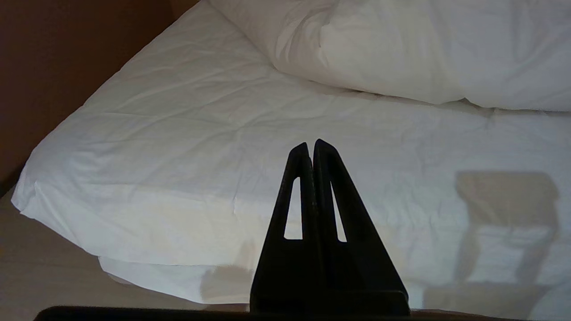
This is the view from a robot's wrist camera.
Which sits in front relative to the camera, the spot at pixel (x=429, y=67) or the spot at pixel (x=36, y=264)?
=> spot at pixel (x=429, y=67)
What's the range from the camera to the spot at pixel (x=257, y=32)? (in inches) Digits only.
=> 28.2
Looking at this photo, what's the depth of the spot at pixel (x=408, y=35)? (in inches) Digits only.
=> 18.7
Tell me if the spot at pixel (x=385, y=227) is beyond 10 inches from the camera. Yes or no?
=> yes
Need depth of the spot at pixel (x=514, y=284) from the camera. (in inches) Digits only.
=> 18.2
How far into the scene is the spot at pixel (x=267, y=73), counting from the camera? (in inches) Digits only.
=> 26.4
